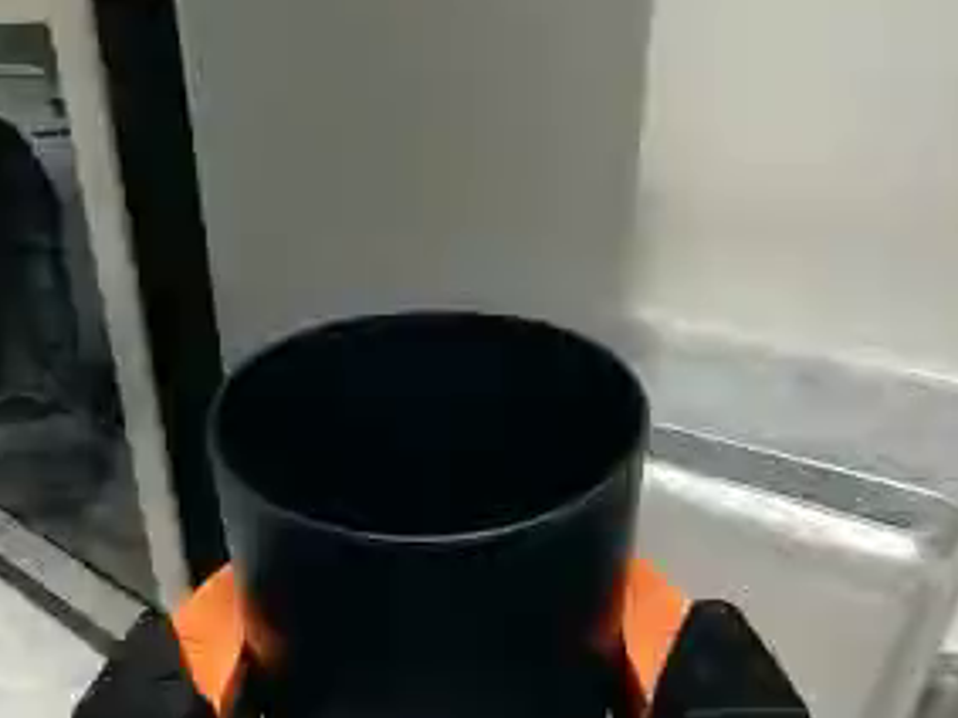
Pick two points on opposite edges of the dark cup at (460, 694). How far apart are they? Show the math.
Physical size ≈ 6.2 cm
Edges: (258, 694), (611, 694)
Size in the image = 611 - 258 = 353 px
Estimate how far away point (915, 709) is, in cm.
33.1
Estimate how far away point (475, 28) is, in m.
0.346
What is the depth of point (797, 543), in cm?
45.9
